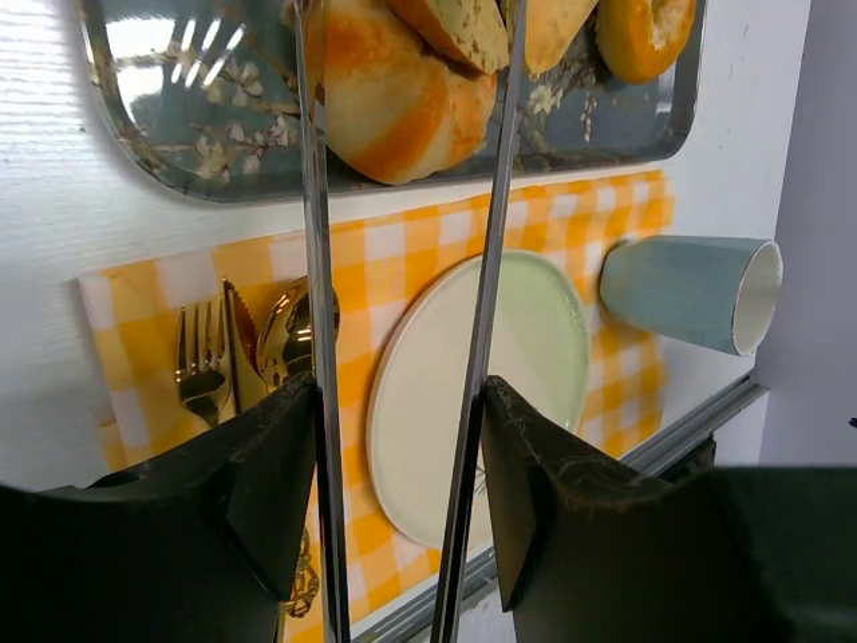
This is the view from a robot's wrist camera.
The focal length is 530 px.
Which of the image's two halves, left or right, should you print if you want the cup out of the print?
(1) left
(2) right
1
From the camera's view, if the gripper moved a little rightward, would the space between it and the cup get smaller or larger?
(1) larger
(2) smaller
2
